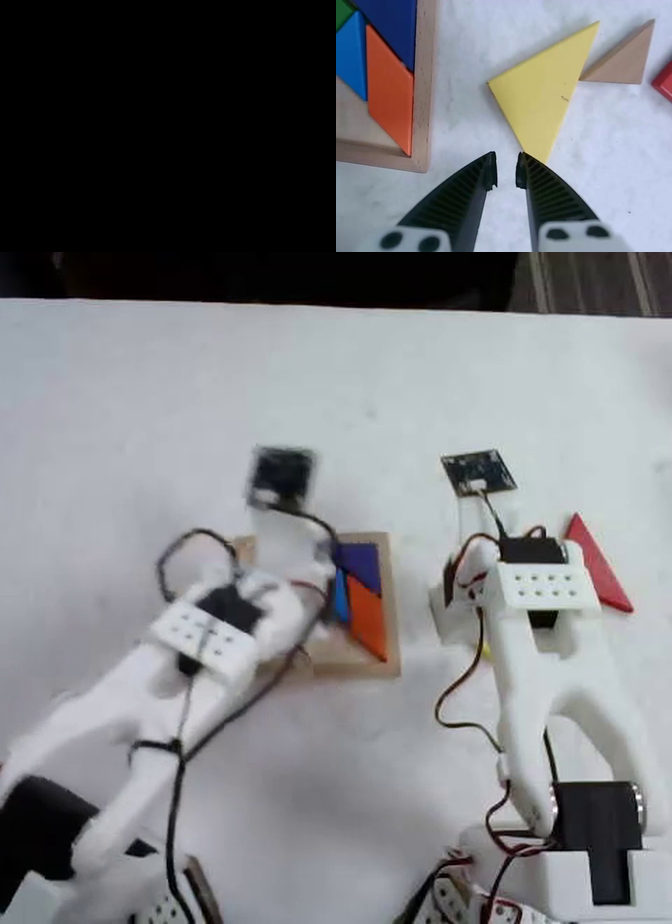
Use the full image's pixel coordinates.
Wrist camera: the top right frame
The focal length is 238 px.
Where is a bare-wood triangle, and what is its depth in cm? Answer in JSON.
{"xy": [625, 58], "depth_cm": 12.6}
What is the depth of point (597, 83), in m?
0.137
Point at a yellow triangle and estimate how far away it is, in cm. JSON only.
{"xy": [543, 102], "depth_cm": 13.5}
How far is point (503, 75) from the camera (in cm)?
13.1
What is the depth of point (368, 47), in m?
0.132
